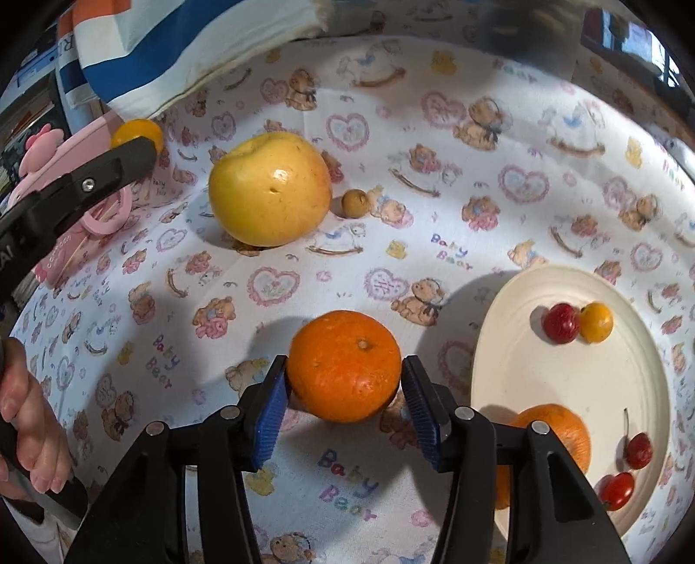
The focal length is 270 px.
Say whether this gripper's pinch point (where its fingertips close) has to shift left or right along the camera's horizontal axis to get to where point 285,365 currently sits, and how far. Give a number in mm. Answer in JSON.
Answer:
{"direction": "left", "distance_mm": 27}

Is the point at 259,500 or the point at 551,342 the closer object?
the point at 259,500

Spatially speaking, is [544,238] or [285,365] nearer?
[285,365]

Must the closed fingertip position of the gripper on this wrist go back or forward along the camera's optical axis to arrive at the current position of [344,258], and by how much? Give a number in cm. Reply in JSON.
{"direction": "forward", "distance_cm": 5.5}

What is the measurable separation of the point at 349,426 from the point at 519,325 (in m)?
0.12

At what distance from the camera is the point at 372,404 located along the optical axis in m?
0.10

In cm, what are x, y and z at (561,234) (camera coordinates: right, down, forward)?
(16.2, -4.5, 15.1)

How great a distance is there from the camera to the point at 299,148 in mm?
150

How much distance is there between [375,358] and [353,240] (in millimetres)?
113

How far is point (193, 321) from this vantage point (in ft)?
0.51

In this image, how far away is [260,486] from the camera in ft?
0.32

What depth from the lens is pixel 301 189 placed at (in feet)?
0.50

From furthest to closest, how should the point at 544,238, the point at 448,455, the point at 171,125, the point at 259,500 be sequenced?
the point at 171,125 > the point at 544,238 > the point at 259,500 > the point at 448,455

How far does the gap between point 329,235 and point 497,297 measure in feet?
0.42

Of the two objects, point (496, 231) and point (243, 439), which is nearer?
point (243, 439)

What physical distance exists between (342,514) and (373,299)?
122 millimetres

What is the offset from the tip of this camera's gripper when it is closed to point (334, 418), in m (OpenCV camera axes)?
(-0.006, 0.014, -0.031)

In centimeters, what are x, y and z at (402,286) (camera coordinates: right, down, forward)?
(3.5, -0.4, 16.8)

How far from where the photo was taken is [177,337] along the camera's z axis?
147 millimetres

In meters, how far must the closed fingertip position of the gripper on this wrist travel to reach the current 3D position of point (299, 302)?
0.05

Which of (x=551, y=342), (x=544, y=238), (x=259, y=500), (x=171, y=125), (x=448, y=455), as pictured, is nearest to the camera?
(x=448, y=455)

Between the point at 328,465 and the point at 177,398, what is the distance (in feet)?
0.30

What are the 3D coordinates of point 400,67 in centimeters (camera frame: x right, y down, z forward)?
(3.2, -13.8, 11.7)

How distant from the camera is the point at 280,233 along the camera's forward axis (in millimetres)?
166

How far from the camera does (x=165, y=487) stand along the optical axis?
4.1cm

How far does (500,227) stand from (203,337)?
0.22 m

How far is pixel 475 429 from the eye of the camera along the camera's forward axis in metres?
0.06
